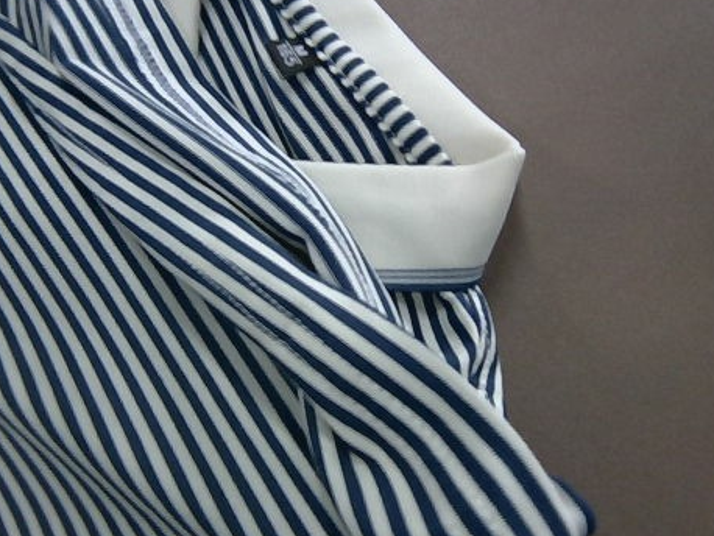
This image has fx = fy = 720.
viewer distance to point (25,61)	23.3 cm.
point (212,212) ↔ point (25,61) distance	8.9 cm.
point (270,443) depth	20.0 cm.
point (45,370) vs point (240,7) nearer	Point (45,370).
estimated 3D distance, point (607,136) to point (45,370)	19.0 cm.
